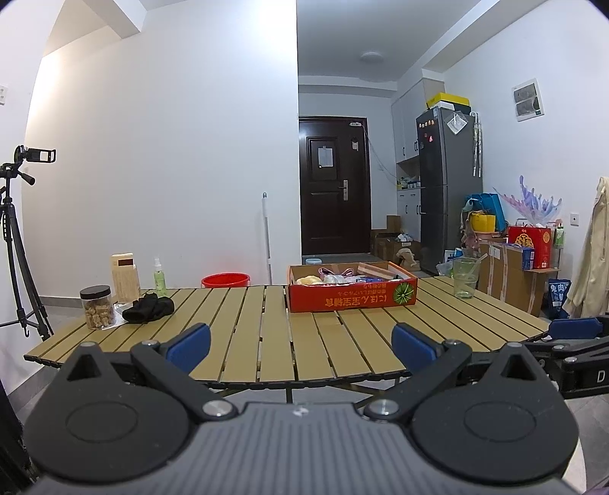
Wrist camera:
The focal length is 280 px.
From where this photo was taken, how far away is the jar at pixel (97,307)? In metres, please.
0.544 metres

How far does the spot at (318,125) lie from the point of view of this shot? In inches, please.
161.4 inches

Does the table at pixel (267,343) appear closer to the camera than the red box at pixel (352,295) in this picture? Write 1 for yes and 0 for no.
1

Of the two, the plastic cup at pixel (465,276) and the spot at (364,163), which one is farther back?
the spot at (364,163)

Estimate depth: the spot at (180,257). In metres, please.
1.990 metres

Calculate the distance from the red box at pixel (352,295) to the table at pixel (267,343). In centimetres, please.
25.2 centimetres

